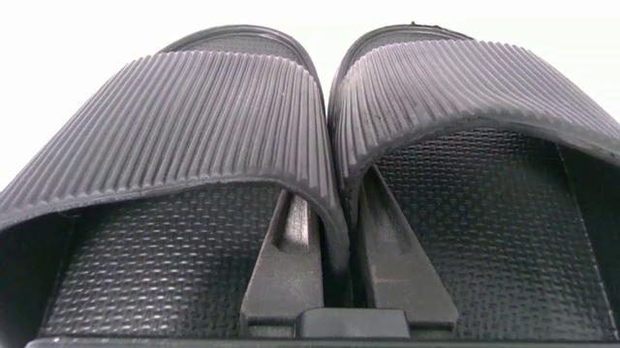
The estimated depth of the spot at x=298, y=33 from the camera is 0.223 m.
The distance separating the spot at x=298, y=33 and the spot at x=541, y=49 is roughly 0.175 m.
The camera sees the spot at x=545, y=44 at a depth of 0.221 m.
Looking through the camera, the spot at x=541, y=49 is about 0.224 m away.
